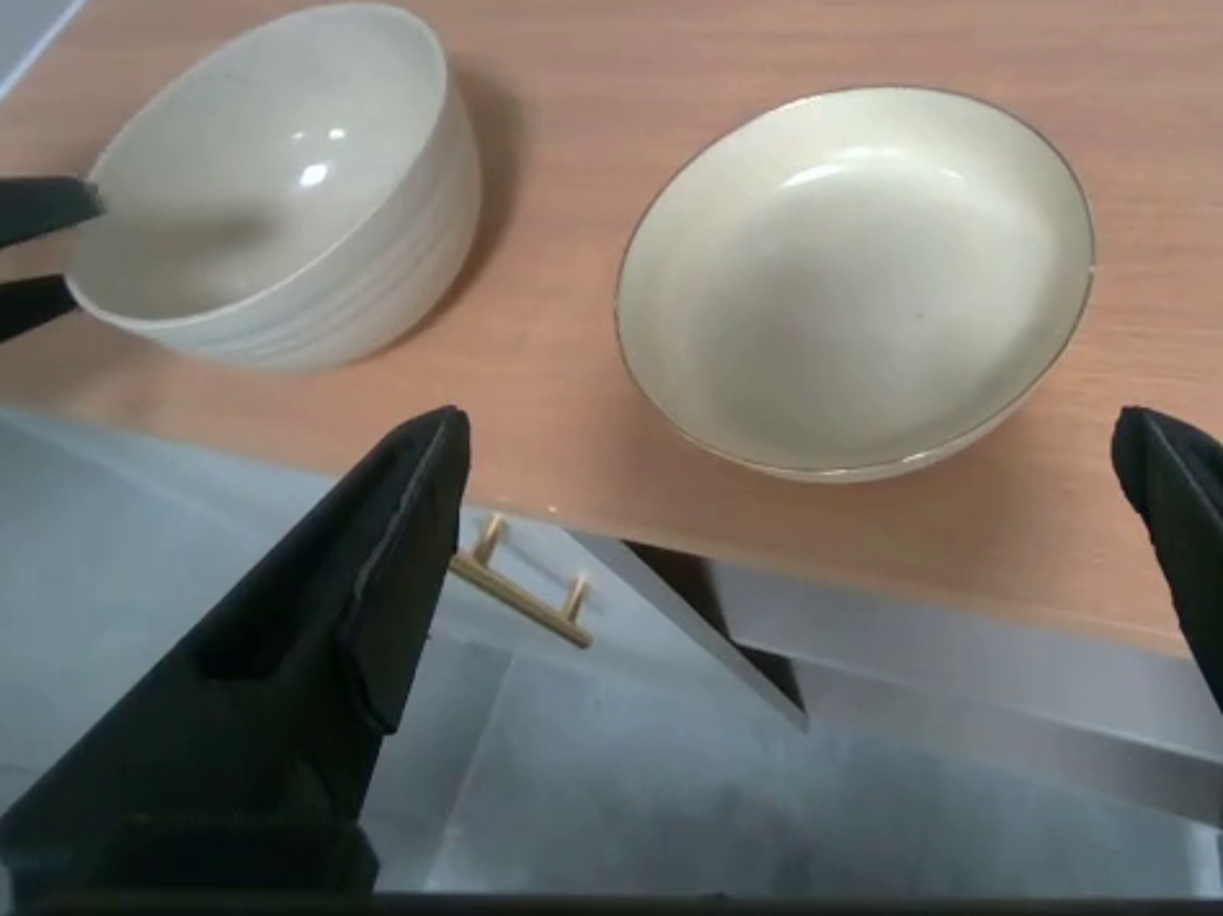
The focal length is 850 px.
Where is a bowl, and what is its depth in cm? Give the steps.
Location: (855, 279)
Opposite edges: (620, 285), (1090, 285)
Size in the image = 1090 − 620 = 470 px
Actual size ≈ 15.2 cm
Distance = focal length × actual size ÷ size in the image = 850 × 15.2 ÷ 470 = 27.5 cm
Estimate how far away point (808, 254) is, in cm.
30.5
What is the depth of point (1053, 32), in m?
0.34
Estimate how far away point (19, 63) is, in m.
0.51
